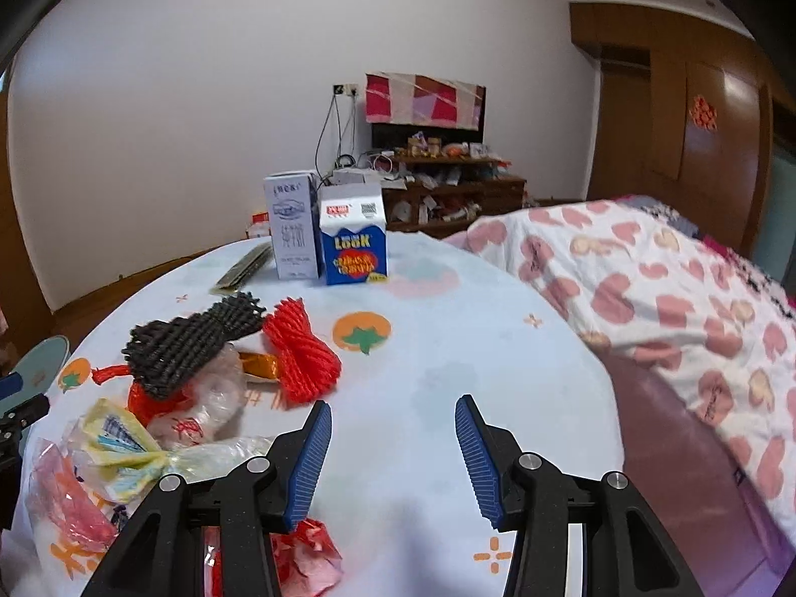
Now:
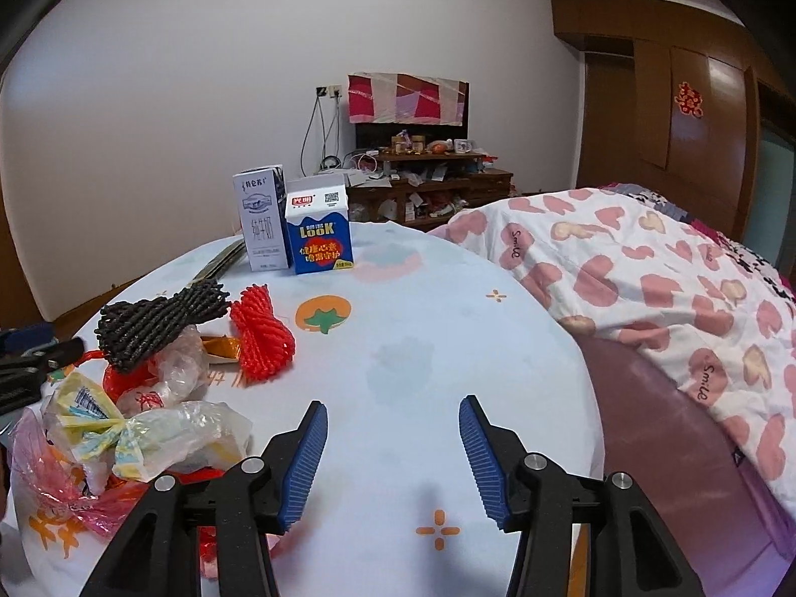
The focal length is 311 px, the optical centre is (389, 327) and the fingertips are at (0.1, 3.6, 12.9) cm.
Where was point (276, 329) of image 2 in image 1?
[321, 352]
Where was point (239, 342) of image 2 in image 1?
[276, 359]
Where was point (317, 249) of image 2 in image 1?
[351, 261]
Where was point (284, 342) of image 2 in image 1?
[330, 366]
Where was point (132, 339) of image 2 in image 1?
[168, 363]
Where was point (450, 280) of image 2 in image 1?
[486, 300]
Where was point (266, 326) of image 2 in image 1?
[309, 348]
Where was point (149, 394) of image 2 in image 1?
[187, 421]
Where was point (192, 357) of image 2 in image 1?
[232, 380]
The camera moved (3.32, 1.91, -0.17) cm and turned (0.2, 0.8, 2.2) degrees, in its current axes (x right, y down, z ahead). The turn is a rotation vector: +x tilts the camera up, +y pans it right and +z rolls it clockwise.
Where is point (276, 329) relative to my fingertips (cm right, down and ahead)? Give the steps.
Same point in image 1: (321, 352)
Lens distortion: too large to triangulate
Estimated depth ≈ 23.1 cm
Right of the camera ≈ -8.8 cm
Down from the camera ≈ 0.2 cm
From the fingertips = (right, down, depth) - fingertips = (-8.8, 0.2, 23.1) - (0.1, 3.6, 12.9) = (-8.9, -3.4, 10.2) cm
Is that point where the fingertips would close? no
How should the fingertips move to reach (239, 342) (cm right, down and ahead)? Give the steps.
Same point in image 1: (276, 359)
Lens distortion: too large to triangulate
Estimated depth ≈ 24.4 cm
Right of the camera ≈ -12.8 cm
Down from the camera ≈ 1.3 cm
From the fingertips = (right, down, depth) - fingertips = (-12.8, 1.3, 24.4) - (0.1, 3.6, 12.9) = (-12.9, -2.3, 11.5) cm
Is that point where the fingertips would close? no
